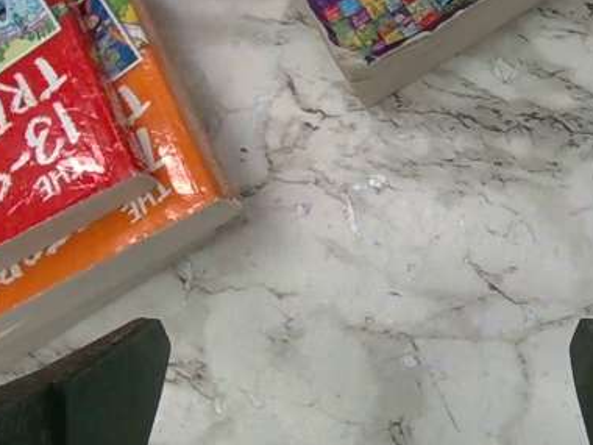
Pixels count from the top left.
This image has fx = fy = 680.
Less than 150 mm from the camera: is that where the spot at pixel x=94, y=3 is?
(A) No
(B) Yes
(A) No
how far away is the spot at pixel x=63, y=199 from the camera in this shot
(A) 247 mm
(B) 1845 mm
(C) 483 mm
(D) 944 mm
(A) 247 mm
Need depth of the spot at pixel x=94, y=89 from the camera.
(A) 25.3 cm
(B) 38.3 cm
(A) 25.3 cm
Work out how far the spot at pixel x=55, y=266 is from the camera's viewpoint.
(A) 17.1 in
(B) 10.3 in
(B) 10.3 in
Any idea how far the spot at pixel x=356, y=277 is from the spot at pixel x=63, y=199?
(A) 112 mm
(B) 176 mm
(A) 112 mm
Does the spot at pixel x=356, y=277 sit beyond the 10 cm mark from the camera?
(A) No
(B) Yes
(B) Yes
